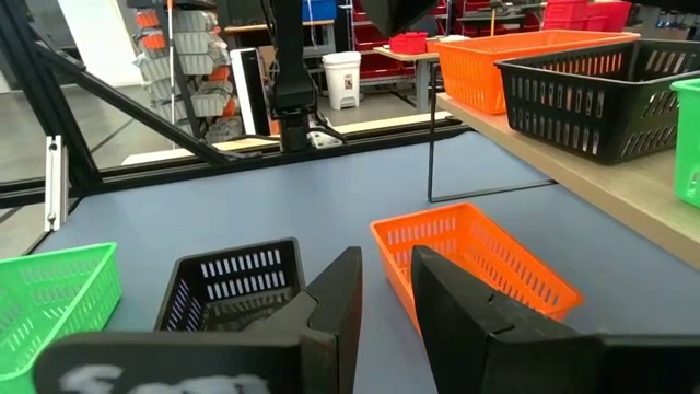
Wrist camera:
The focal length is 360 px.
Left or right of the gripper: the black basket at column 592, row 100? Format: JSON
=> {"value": "right"}
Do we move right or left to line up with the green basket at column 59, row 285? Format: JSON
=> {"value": "left"}
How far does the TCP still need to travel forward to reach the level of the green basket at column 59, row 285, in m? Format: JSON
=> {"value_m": 0.186}
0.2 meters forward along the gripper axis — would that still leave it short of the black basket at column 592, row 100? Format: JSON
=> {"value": false}
